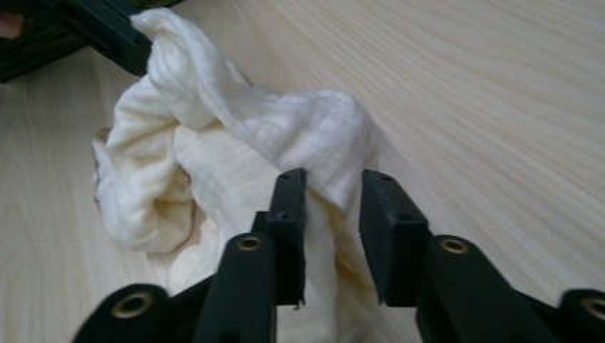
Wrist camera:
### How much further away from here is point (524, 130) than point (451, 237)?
0.087 m

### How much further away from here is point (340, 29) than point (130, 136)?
0.101 m

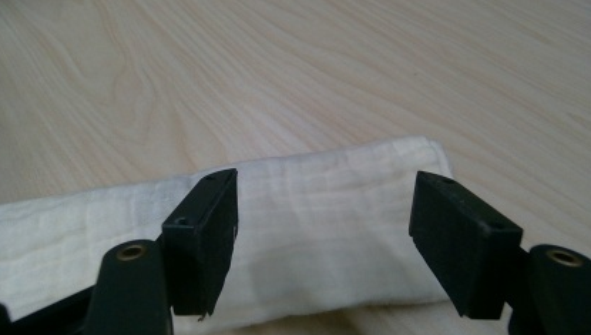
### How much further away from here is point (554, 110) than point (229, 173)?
0.088 m

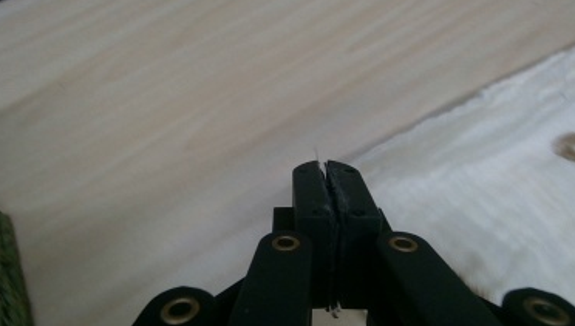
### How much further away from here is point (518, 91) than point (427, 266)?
0.094 m

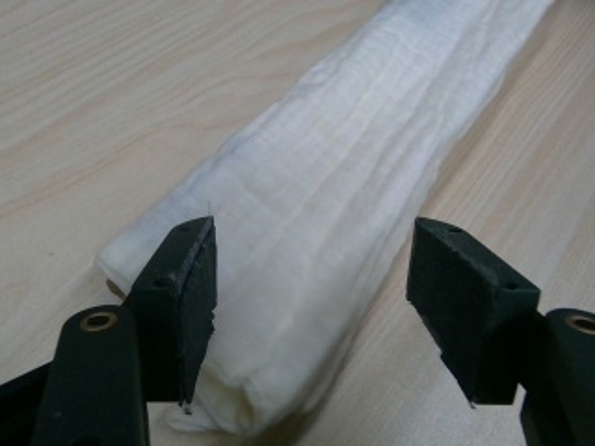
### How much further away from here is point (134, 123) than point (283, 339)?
0.060 m

